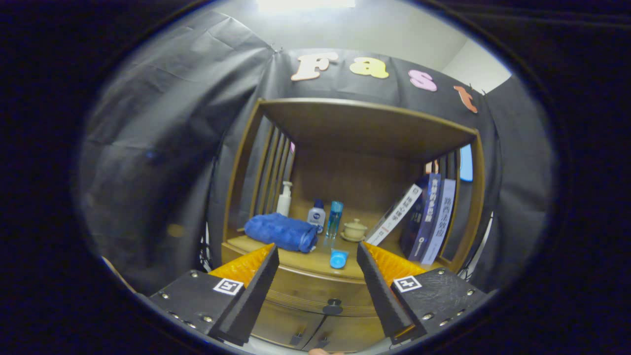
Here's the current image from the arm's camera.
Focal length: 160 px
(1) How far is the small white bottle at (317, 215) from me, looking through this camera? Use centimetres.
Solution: The small white bottle at (317, 215) has a depth from the camera of 54.6 centimetres.
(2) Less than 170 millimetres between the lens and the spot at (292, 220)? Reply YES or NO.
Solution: NO
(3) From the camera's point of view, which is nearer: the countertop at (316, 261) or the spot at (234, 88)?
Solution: When the countertop at (316, 261) and the spot at (234, 88) are compared by distance to the camera, the closer is the countertop at (316, 261).
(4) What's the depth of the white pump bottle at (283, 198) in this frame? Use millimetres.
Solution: In this image, the depth of the white pump bottle at (283, 198) is roughly 545 millimetres.
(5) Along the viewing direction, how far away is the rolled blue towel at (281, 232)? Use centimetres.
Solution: The camera sees the rolled blue towel at (281, 232) at a depth of 34.6 centimetres.
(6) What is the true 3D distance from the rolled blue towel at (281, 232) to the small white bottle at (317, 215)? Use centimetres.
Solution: Measured in 3D, the distance from the rolled blue towel at (281, 232) to the small white bottle at (317, 215) is 21.4 centimetres.
